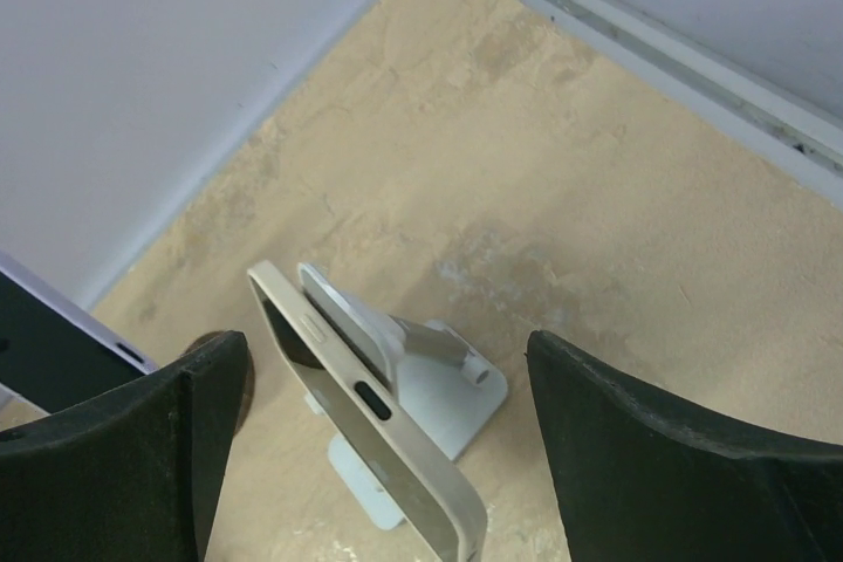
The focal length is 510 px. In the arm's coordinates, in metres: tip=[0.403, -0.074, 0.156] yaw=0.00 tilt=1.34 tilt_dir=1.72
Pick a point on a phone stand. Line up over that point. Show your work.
Phone stand: at (446, 385)
Where the gripper would land: (541, 411)
Offset right in the image ~ -0.049 m
Offset up in the image ~ 0.018 m
Image right, in the arm's axes = (cos(yaw), sin(yaw)) = (cos(0.00), sin(0.00)) = (1.000, 0.000)
Image up, in the arm's axes = (-sin(yaw), cos(yaw)) = (0.000, 1.000)
Move = offset right * image right + offset up * image up = -0.049 * (1.000, 0.000) + 0.018 * (0.000, 1.000) = (-0.049, 0.018) m
New position = tip + move = (0.403, -0.074) + (-0.049, 0.018) = (0.354, -0.056) m
Distance to move = sqrt((-0.049)**2 + 0.018**2) = 0.052 m
Lined up already (within 0.02 m)? 0.052 >= 0.02, so no
